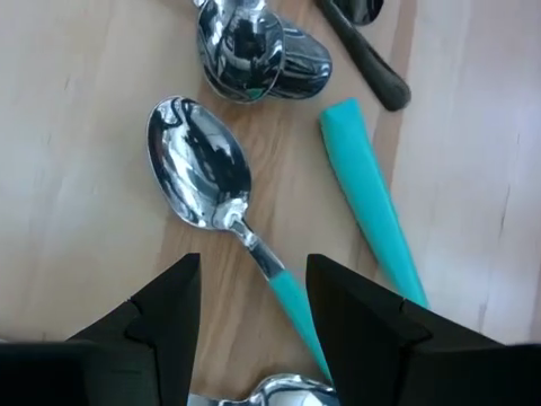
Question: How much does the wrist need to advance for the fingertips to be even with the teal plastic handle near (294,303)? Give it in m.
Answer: 0.037

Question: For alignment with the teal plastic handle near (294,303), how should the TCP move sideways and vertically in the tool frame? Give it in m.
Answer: 0.021 right; 0.037 down

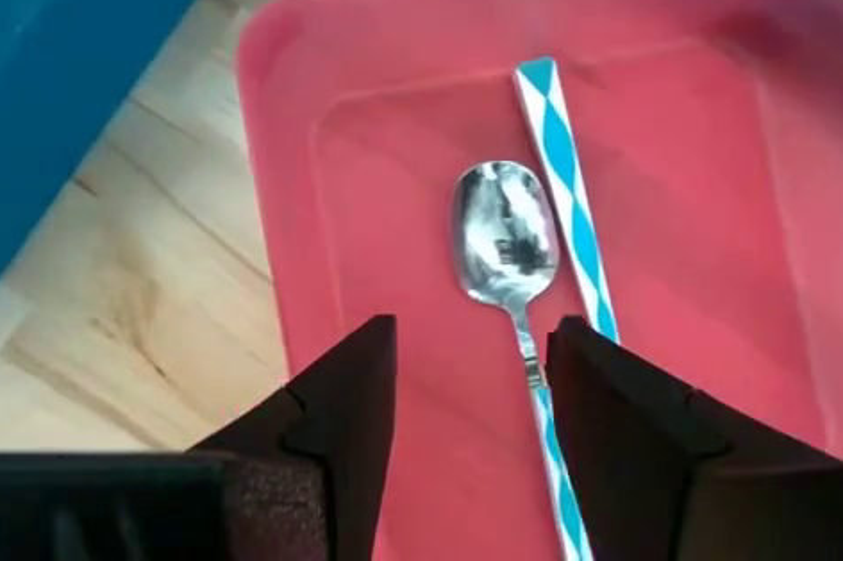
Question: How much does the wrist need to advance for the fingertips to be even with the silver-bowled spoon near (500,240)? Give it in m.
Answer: 0.084

